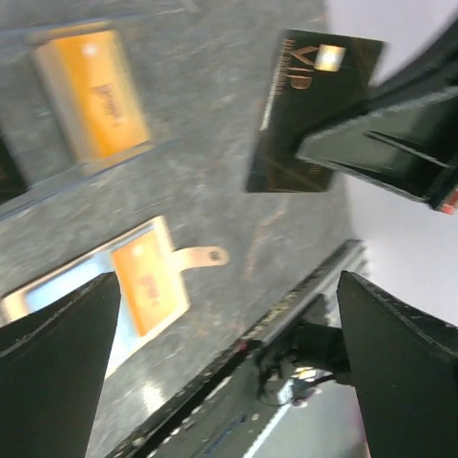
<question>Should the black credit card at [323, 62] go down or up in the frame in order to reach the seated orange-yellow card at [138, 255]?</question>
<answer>down</answer>
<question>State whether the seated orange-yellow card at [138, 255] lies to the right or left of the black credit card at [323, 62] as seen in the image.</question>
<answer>left</answer>
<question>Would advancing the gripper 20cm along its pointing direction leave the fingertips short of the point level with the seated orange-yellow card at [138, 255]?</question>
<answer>no</answer>
